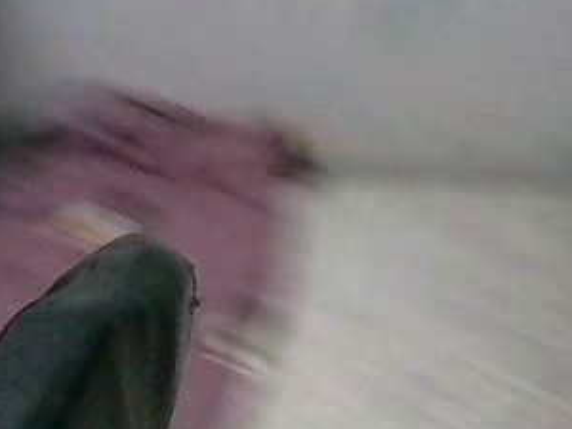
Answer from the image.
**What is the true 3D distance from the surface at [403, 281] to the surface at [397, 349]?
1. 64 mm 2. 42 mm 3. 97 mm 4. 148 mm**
4.

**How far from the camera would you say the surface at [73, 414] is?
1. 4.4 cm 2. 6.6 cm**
2.

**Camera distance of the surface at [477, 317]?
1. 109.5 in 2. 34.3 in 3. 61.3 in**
2.

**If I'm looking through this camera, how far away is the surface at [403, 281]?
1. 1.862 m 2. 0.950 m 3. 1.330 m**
2.

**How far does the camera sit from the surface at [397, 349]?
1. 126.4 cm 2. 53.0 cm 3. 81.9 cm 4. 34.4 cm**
3.

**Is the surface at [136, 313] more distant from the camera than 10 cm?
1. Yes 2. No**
2.

